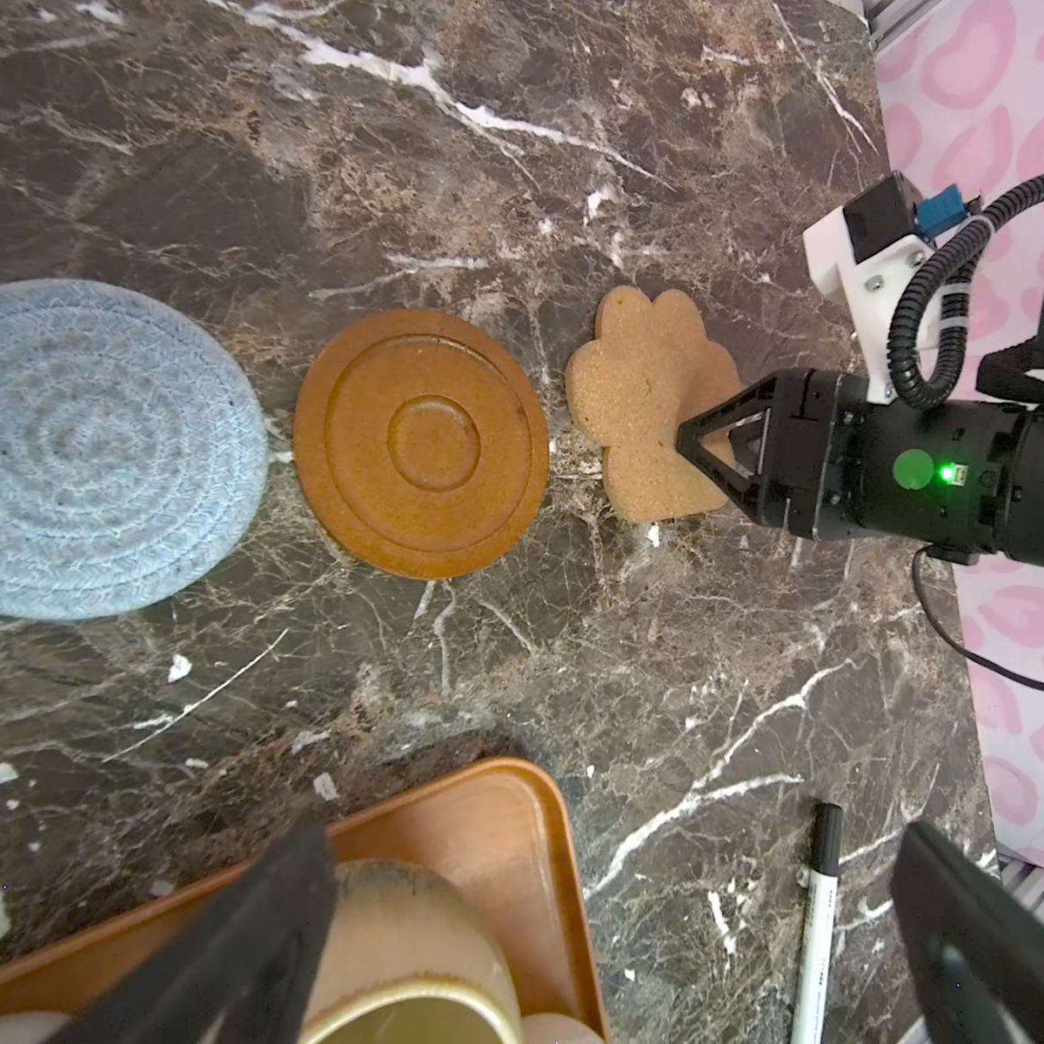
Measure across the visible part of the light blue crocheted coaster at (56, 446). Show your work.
True size ≈ 10.7 cm
Edge pixels: (26, 619), (92, 281)
Size in pixels = √((92 − 26)² + (619 − 281)²) = 344 px
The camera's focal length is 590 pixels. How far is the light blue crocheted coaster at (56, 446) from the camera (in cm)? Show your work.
Depth = focal length × true size ÷ size in pixels = 590 × 10.7 ÷ 344 = 18.4 cm
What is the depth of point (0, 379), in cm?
18.7
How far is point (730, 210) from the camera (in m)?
0.373
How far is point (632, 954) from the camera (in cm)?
30.0
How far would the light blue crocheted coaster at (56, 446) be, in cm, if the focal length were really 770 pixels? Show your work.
Depth = focal length × true size ÷ size in pixels = 770 × 10.7 ÷ 344 = 24.0 cm
